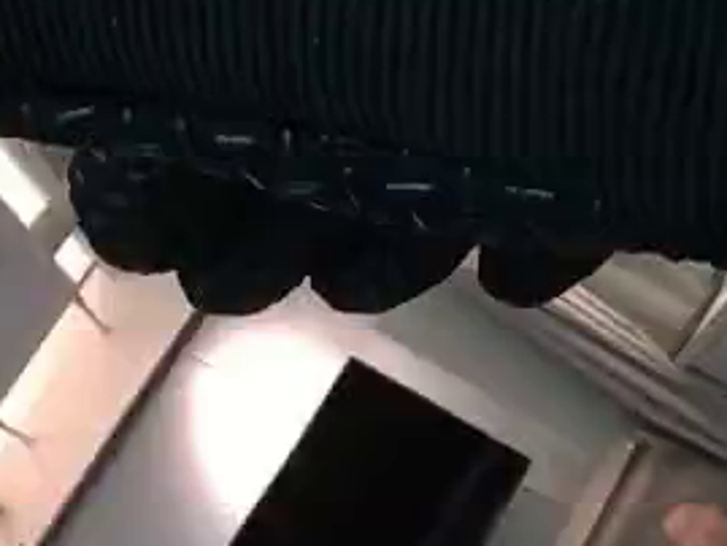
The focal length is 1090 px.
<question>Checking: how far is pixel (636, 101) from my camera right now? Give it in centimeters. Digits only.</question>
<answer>6.8</answer>
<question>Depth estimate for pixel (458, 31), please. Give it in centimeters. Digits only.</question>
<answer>7.0</answer>
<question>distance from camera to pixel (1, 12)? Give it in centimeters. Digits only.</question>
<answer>8.0</answer>
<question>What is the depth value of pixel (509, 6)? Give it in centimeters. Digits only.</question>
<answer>6.9</answer>
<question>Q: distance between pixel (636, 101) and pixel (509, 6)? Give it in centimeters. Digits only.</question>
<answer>1.0</answer>
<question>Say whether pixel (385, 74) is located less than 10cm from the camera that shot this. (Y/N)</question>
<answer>Y</answer>
